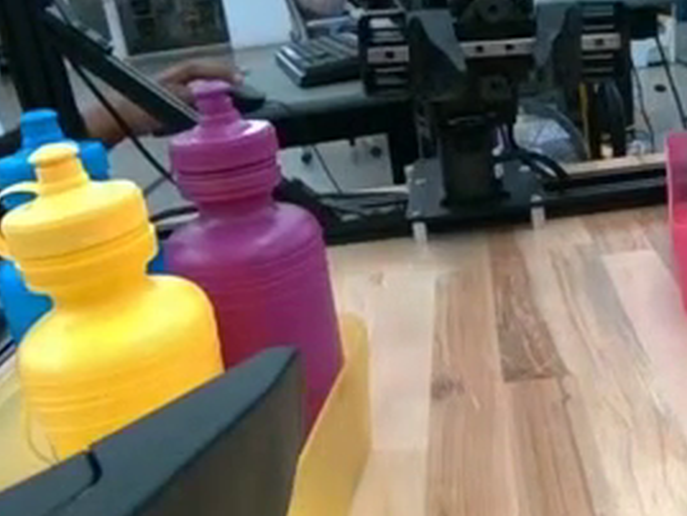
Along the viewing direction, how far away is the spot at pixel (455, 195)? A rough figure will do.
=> 0.75 m
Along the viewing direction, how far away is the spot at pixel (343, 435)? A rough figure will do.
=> 0.40 m
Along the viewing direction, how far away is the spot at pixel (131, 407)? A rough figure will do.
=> 0.29 m
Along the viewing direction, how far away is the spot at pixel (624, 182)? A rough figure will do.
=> 0.76 m
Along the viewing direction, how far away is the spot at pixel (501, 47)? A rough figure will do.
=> 0.55 m
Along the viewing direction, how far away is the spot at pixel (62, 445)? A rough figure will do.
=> 0.30 m
